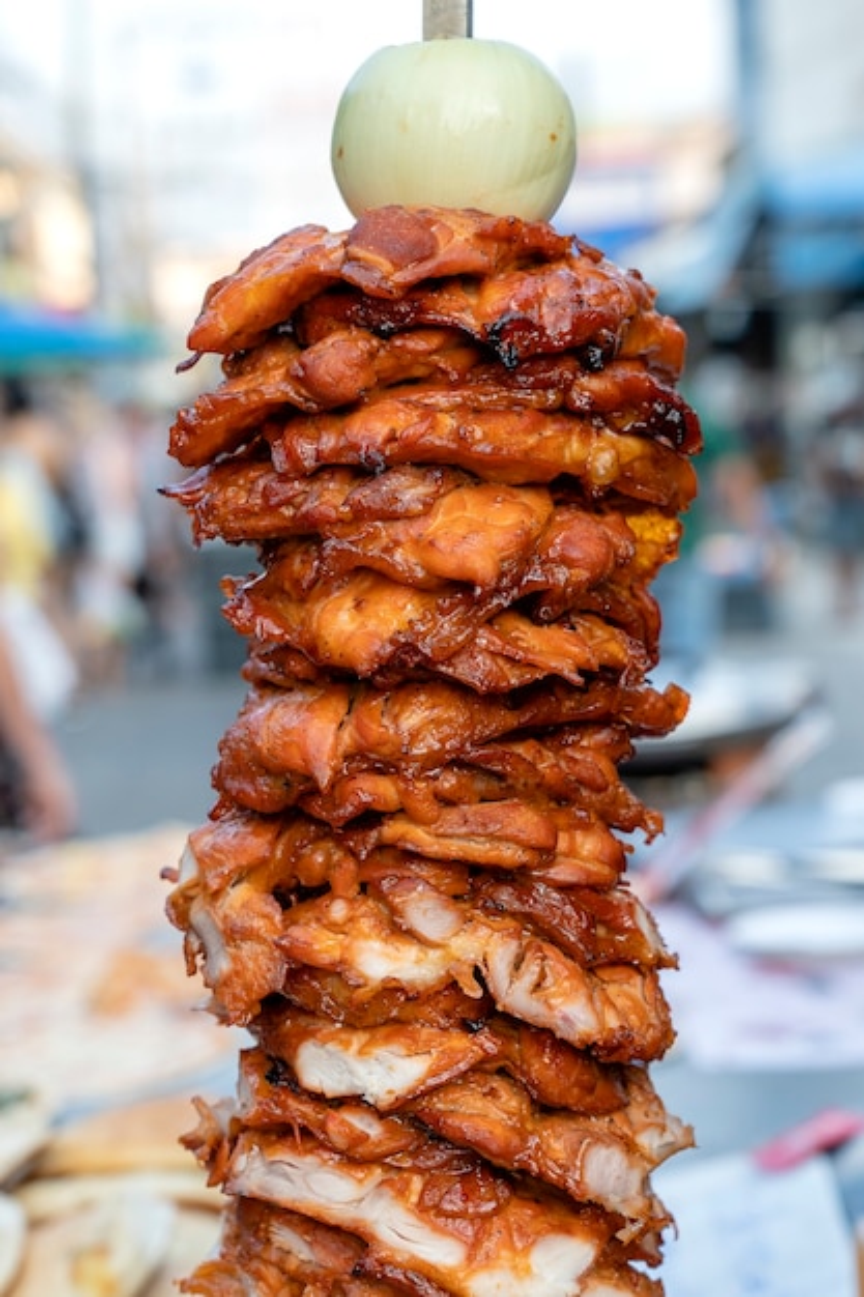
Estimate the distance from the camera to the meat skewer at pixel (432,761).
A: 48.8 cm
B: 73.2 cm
B
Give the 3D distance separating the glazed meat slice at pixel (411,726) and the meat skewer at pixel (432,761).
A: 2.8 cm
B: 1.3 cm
B
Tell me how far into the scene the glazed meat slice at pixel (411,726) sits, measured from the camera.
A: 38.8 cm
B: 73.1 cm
B
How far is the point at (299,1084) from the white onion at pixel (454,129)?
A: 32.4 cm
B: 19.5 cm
A
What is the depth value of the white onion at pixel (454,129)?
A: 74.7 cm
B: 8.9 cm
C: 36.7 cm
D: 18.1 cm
A
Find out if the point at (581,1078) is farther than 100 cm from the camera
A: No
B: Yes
A
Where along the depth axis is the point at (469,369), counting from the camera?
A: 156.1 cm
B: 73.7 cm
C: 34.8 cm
B
